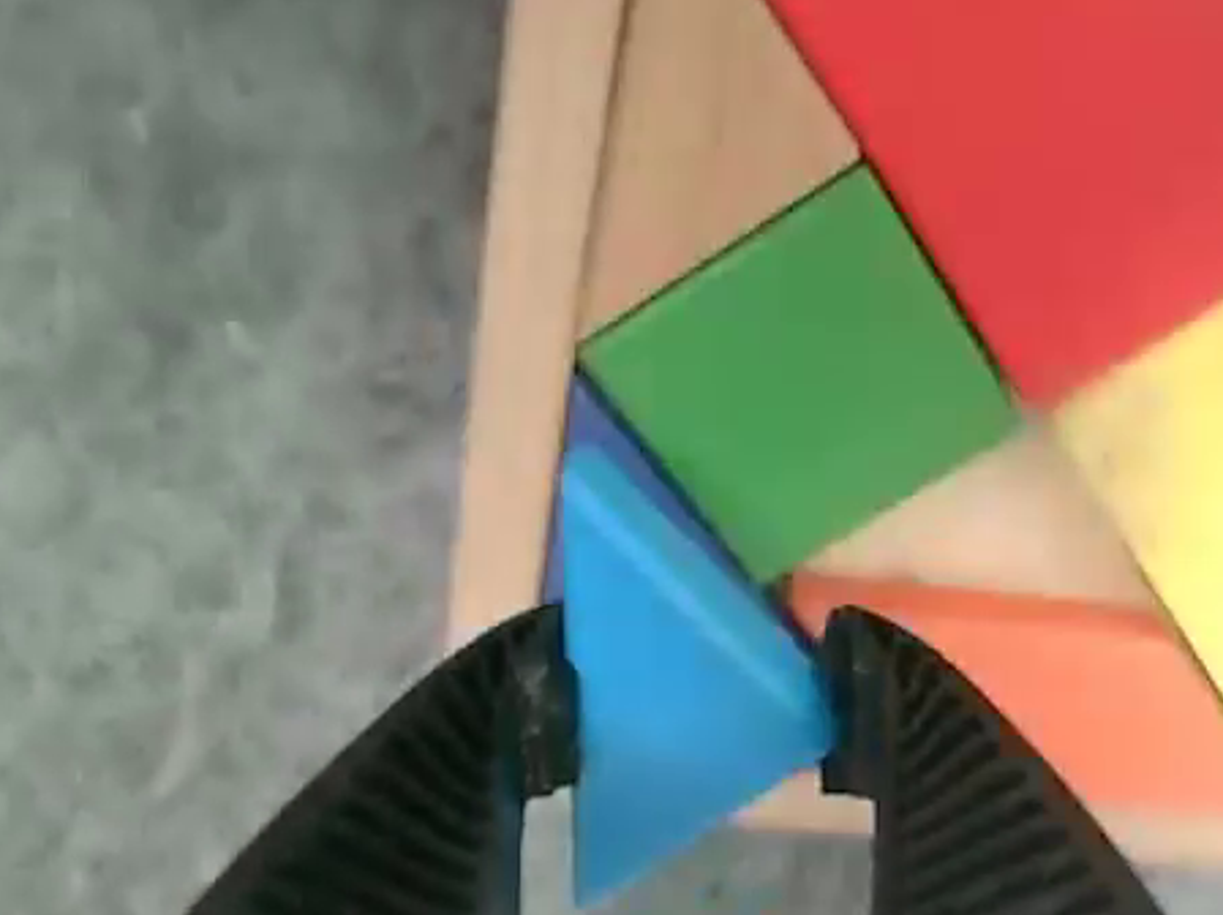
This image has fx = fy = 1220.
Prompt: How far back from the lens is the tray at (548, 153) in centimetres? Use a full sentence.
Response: The depth of the tray at (548, 153) is 12.1cm.

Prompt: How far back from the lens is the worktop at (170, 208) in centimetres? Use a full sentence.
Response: The depth of the worktop at (170, 208) is 12.6cm.

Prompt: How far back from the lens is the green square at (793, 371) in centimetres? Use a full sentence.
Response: The depth of the green square at (793, 371) is 13.2cm.

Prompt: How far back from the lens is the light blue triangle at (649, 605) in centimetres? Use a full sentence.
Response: The depth of the light blue triangle at (649, 605) is 11.7cm.

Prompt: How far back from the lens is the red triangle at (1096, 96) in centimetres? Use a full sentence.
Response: The depth of the red triangle at (1096, 96) is 12.3cm.

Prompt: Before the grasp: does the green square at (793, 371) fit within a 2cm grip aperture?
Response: no

